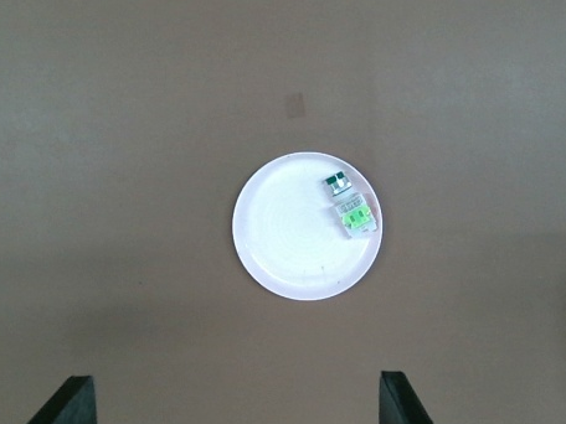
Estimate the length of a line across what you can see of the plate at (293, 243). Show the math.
Real size ~ 18.2 cm
Edge pixels: (307, 153), (307, 299)
Apparent size = 299 - 153 = 146 px
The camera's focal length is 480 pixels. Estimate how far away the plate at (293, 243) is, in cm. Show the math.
Distance = focal length * real size / apparent size = 480 * 18.2 / 146 = 59.8 cm
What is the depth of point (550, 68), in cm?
58.0
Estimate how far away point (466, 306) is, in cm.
60.5
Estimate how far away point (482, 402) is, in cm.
61.3
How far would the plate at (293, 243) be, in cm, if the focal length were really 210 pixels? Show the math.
Distance = focal length * real size / apparent size = 210 * 18.2 / 146 = 26.2 cm
